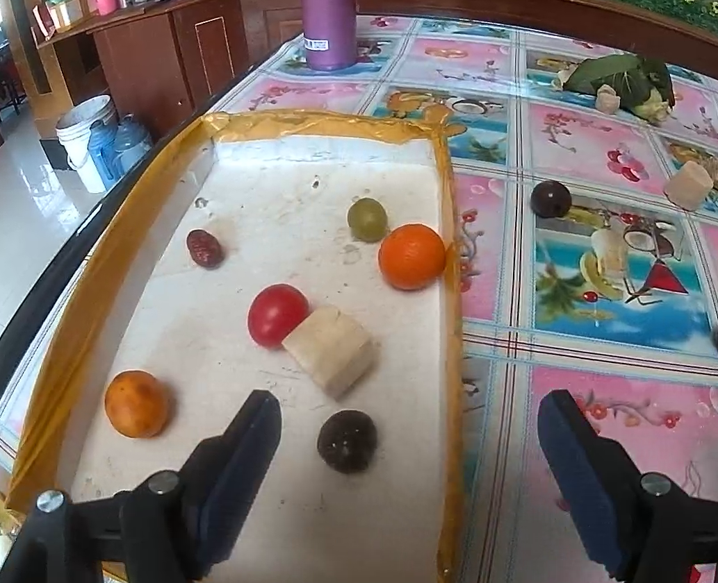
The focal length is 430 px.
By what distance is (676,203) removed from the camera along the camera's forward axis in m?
0.263

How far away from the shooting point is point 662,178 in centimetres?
29.0

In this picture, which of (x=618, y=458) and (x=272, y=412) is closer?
(x=618, y=458)

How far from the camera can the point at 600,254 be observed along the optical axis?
9.48 inches

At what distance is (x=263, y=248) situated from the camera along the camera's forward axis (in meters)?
0.261

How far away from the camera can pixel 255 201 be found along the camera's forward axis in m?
0.287

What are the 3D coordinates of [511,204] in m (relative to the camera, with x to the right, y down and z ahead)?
(0.103, -0.060, 0.273)

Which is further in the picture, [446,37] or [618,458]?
[446,37]

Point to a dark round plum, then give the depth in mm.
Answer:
[347, 441], 161 mm

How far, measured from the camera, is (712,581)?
0.355ft

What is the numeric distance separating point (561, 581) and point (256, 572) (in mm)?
125

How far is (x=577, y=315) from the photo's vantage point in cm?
21.4

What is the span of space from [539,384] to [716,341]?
0.420 ft

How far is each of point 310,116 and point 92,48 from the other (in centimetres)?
201.6

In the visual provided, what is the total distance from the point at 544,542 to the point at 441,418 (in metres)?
0.073

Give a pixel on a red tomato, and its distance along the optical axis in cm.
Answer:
(277, 316), 19.8 cm

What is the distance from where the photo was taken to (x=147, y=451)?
17.9 centimetres

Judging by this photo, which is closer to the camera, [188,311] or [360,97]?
[188,311]

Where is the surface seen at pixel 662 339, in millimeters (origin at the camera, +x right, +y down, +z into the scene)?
(171, 28, 197)
